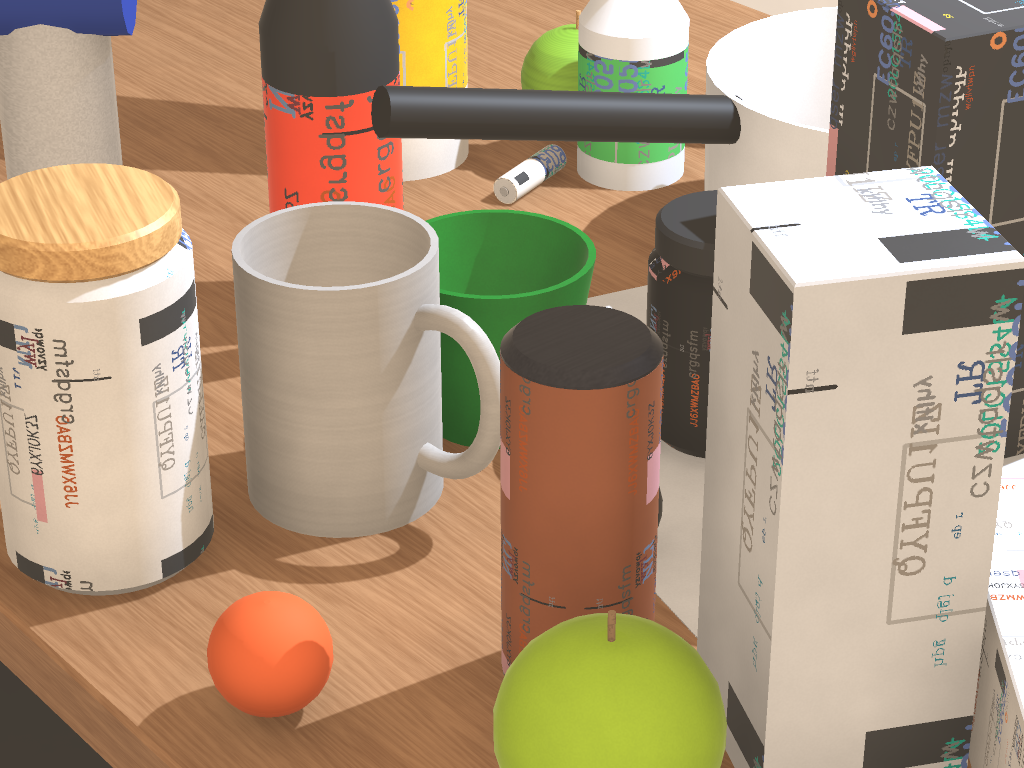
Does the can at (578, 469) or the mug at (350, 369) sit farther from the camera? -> the mug
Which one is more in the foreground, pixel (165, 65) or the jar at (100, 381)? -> the jar at (100, 381)
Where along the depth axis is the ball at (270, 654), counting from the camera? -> 29.8 inches
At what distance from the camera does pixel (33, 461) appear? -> 32.1 inches
